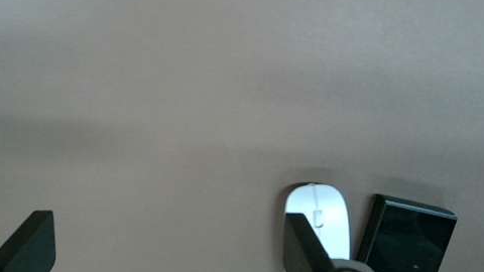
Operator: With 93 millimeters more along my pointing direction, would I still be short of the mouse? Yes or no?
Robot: yes
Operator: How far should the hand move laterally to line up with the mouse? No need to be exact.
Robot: right by 121 millimeters
